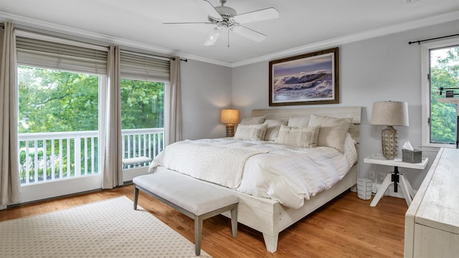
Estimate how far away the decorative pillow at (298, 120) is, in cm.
395.7
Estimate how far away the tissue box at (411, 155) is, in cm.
280.1
